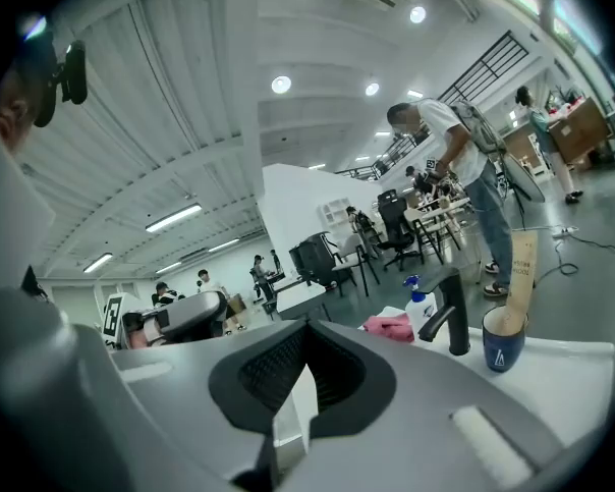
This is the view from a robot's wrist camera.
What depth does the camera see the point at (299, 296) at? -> 1293 millimetres
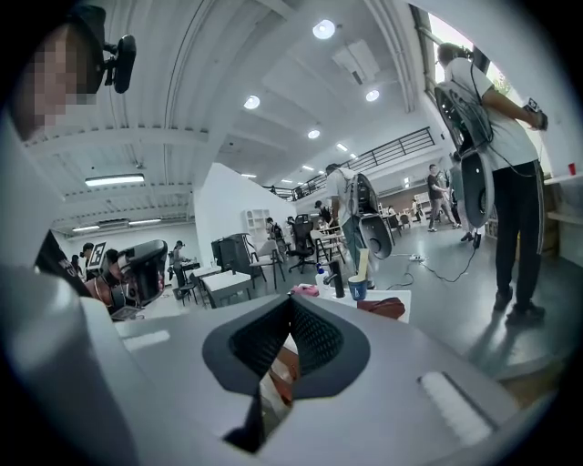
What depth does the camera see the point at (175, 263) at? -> 3090 millimetres
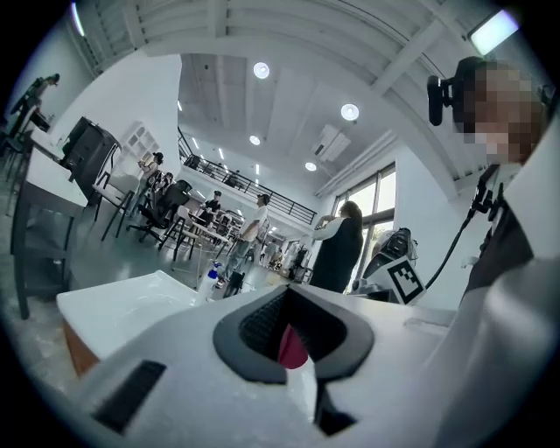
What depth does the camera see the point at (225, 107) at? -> 4735 millimetres
